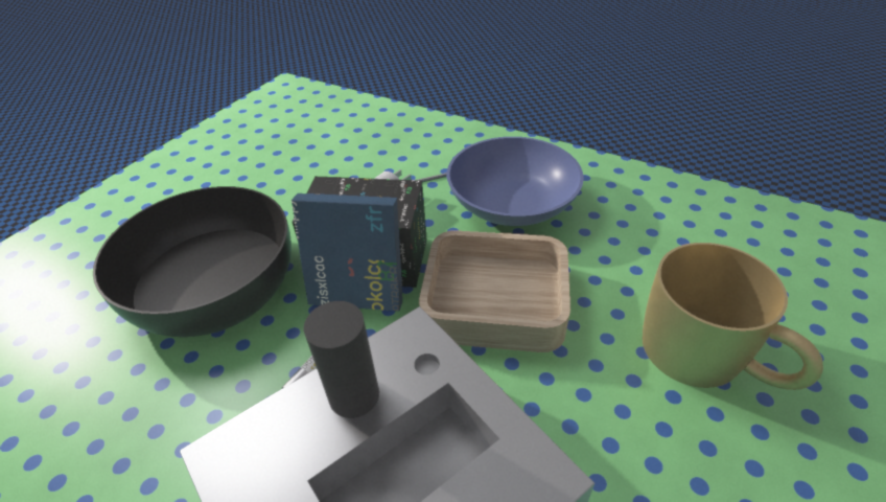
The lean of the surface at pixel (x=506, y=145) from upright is 23°.
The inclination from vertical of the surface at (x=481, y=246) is 0°.
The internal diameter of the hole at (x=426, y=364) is 16mm.
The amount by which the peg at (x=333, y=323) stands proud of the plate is 65mm.
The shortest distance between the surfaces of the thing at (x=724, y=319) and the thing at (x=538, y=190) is 108mm.
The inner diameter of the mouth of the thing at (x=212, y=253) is 143mm.
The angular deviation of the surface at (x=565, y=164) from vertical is 24°.
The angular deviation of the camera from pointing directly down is 47°.
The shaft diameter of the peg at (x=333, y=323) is 30mm.
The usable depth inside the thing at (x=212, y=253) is 40mm.
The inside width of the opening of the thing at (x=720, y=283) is 73mm.
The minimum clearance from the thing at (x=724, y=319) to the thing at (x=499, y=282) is 52mm.
